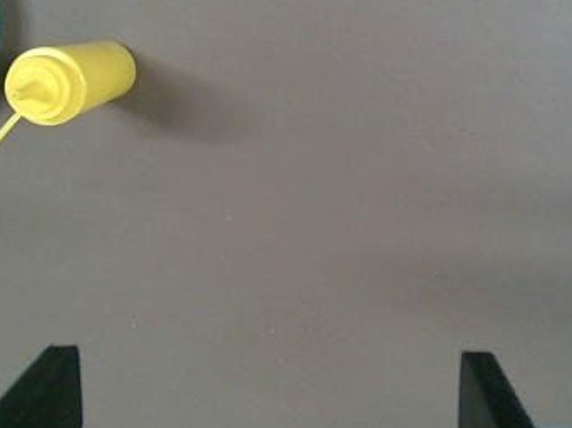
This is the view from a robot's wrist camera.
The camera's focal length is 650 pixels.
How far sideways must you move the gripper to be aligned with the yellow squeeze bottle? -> 14.3 cm to the left
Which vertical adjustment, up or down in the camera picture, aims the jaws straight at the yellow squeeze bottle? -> up
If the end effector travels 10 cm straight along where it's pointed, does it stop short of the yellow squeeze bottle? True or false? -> true
